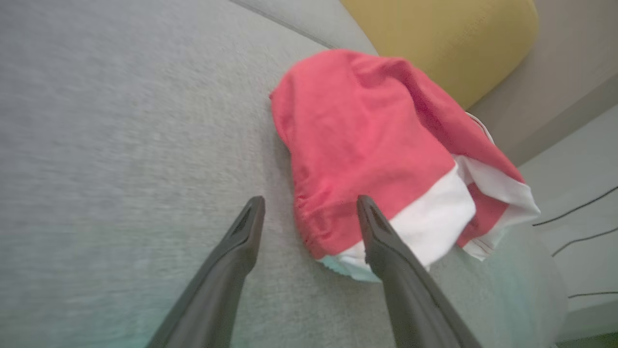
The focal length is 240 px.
In this image, the depth of the surface at 390,109 is roughly 0.139 meters.
In this image, the depth of the surface at 433,251 is roughly 0.117 meters.
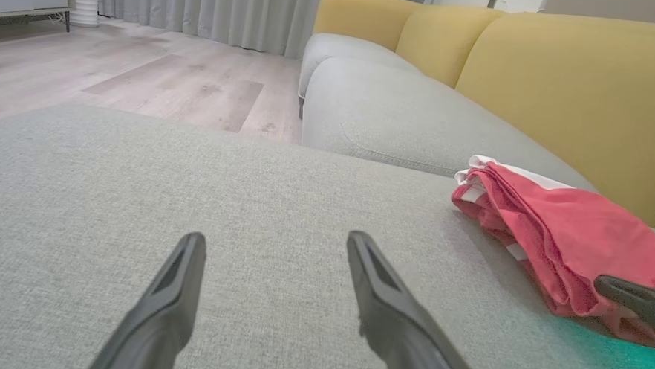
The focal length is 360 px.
In this image, the depth of the surface at 27,265 is roughly 0.185 meters.
In this image, the depth of the surface at 79,148 is roughly 0.322 meters.
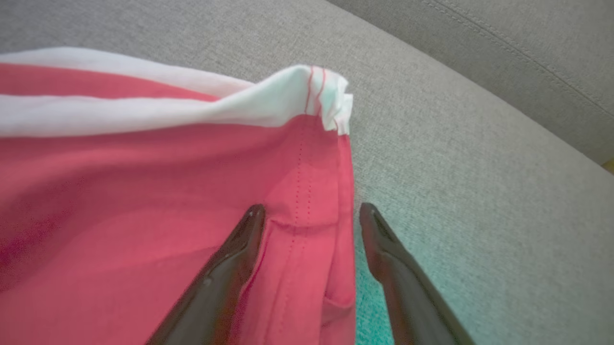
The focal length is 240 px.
In this image, the depth of the surface at 503,46 is roughly 0.230 meters.
In this image, the depth of the surface at 165,147 is roughly 0.096 meters.
